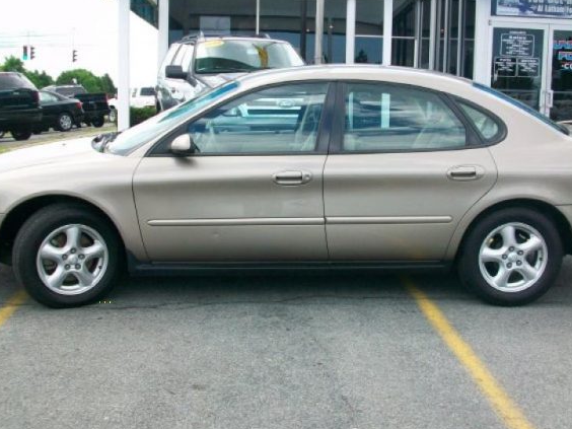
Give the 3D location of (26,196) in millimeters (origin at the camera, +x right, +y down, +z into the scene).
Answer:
(-1697, -118, 5583)

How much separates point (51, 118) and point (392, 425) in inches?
1004

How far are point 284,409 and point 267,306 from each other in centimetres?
172

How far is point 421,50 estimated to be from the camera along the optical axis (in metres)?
18.2

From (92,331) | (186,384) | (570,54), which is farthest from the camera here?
(570,54)

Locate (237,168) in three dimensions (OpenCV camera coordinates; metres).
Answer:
(-0.32, -0.30, 5.64)

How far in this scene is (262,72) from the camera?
6.06 m

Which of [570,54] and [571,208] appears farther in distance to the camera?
[570,54]

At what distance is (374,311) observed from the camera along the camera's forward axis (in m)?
5.70

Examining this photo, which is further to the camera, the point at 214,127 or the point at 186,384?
the point at 214,127

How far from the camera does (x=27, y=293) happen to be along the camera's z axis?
5693mm

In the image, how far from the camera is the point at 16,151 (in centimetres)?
656

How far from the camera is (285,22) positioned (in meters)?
20.3

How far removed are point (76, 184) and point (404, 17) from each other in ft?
50.3

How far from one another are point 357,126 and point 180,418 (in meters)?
2.60

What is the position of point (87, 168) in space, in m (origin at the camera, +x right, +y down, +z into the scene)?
(-1.32, -0.30, 5.66)

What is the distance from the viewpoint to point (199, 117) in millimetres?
5745

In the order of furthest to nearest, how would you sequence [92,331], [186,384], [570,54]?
[570,54] → [92,331] → [186,384]

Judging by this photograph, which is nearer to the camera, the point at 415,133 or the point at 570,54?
the point at 415,133

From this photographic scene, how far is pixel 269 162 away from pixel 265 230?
0.45 metres

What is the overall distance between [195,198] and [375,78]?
151cm

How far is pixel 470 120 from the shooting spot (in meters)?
5.85

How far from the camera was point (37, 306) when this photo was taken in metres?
5.79
